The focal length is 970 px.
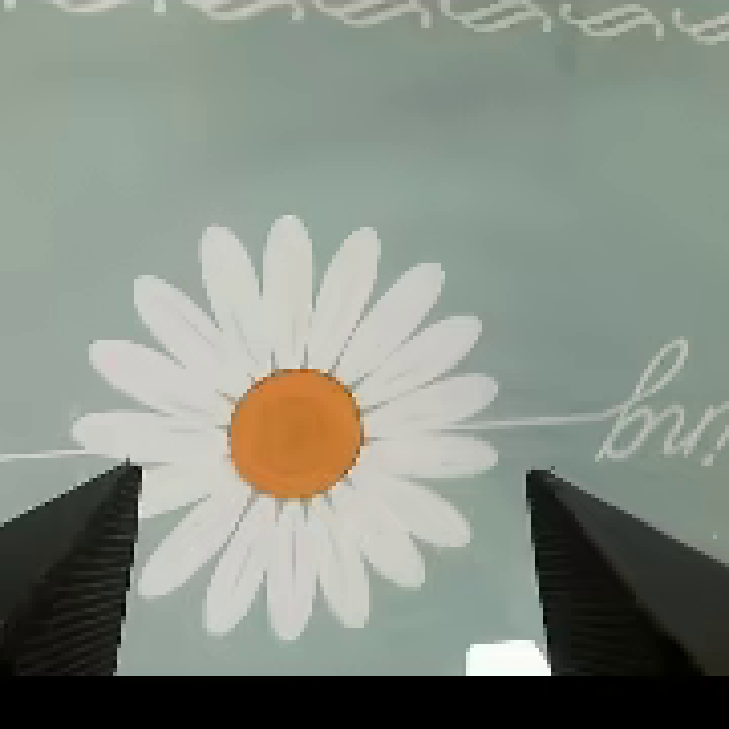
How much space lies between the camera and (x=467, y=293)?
0.903ft

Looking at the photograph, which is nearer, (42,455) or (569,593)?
(569,593)

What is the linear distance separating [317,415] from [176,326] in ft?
0.152

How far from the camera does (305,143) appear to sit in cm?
25.4

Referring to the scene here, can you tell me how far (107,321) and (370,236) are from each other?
7.3 centimetres

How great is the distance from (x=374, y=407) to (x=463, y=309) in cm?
3.7

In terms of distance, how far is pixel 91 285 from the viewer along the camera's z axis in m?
0.246

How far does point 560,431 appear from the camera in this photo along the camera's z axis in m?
0.292

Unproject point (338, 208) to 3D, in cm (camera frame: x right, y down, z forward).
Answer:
(-0.7, -4.2, 26.0)

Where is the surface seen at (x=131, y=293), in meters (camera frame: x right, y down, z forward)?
(-0.060, -0.018, 0.249)

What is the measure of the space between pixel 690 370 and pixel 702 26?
0.101m

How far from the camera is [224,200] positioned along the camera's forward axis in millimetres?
251

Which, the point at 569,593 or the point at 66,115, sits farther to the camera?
the point at 66,115

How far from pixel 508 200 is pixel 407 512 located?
9.4cm

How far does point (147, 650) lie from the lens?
26.9cm

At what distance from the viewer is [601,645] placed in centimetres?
9.5

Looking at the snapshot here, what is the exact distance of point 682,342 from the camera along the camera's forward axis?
11.71 inches

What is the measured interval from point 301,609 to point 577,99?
16.5cm

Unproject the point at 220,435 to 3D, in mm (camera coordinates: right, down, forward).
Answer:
(-39, 19, 263)

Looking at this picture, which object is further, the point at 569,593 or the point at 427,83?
the point at 427,83

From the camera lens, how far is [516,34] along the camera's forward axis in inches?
10.42
